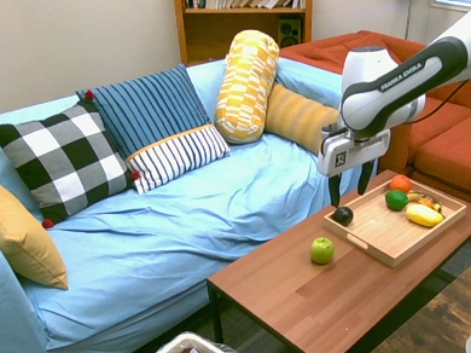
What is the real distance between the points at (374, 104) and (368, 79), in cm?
12.8
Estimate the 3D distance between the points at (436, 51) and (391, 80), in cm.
8.7
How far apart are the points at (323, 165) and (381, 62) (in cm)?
23.4
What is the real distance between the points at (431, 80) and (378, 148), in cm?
34.4
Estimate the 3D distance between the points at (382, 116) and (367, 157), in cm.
25.2
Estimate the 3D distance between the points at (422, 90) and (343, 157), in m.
0.283
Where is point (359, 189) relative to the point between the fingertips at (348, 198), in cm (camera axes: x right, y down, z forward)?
2.8, -2.4, 1.9
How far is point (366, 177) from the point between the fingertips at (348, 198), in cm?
6.7
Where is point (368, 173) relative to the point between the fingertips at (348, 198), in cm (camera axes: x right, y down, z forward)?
4.7, -5.9, -1.1
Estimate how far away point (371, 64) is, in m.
0.926
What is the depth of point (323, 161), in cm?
101.4
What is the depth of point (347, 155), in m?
1.036
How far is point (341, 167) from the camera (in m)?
1.040
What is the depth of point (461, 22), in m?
0.739
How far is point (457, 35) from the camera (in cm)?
73.4
